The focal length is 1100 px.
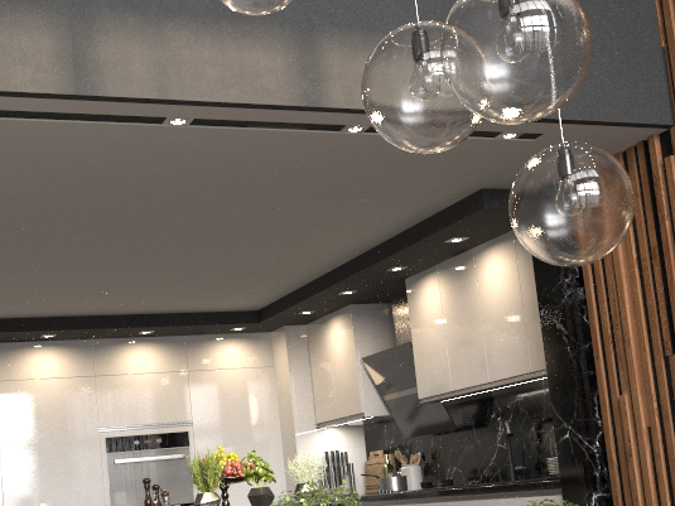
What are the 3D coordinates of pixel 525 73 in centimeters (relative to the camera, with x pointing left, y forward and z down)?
(-29, 172, -27)

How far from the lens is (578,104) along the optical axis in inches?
186

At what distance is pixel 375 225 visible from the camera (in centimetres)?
618

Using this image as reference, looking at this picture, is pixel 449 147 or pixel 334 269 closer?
pixel 449 147

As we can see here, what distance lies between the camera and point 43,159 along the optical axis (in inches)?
176

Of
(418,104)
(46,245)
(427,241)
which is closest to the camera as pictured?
(418,104)

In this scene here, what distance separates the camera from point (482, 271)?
255 inches

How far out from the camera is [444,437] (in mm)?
7683

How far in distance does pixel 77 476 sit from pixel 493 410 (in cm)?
320

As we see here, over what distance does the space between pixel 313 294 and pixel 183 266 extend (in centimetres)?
118

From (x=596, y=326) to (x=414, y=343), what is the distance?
6.52ft

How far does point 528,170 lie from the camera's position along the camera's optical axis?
83.4 inches

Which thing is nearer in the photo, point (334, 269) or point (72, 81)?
point (72, 81)

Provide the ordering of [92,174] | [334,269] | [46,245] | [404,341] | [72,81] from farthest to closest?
[404,341], [334,269], [46,245], [92,174], [72,81]

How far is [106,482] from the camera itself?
8.20 meters

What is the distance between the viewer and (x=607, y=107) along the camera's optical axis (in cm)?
480

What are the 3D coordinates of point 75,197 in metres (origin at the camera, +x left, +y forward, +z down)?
(1.19, 5.03, -0.25)

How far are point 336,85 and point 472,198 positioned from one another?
5.42ft

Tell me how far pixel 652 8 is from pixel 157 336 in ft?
16.0

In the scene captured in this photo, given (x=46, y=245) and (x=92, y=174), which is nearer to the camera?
(x=92, y=174)

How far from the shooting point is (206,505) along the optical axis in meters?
5.40

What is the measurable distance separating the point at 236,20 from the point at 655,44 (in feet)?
6.42

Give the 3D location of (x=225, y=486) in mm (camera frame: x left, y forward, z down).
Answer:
(604, 5844, 1255)
